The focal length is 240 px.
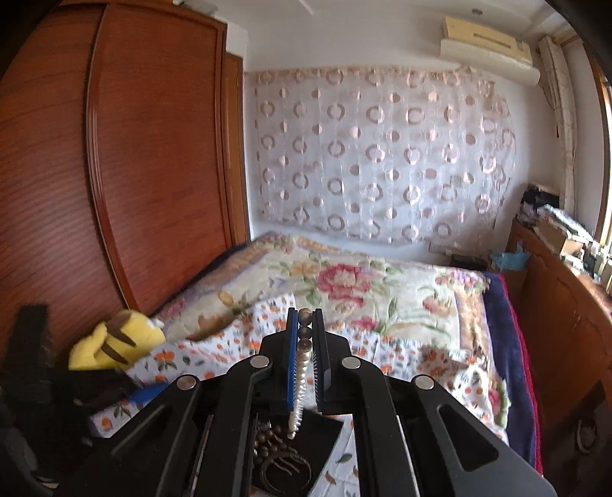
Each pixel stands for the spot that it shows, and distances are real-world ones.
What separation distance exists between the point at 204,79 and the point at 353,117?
1.197m

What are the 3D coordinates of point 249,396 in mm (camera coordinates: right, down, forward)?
(-17, 43, 63)

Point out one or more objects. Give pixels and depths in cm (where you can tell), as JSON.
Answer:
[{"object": "pearl necklace", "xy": [302, 367]}, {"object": "box", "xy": [318, 428], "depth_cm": 24.4}]

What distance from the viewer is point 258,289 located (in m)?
1.007

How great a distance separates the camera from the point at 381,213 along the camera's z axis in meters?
1.884

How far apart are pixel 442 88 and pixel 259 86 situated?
157.9 centimetres

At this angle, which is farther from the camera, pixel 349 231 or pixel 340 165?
pixel 349 231

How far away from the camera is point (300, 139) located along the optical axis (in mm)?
1854

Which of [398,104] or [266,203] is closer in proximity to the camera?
[398,104]

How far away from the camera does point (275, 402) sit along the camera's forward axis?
0.220ft

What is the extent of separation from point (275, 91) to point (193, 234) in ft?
5.057

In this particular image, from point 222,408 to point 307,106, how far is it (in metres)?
2.103

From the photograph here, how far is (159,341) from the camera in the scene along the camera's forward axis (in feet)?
1.831

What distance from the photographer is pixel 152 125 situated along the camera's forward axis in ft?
2.265

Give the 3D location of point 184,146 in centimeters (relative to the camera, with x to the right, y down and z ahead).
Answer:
(-55.0, -51.0, 88.8)

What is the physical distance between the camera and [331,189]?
6.420 ft

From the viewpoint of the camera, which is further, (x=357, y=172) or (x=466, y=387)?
(x=357, y=172)

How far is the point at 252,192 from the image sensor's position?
2250 mm
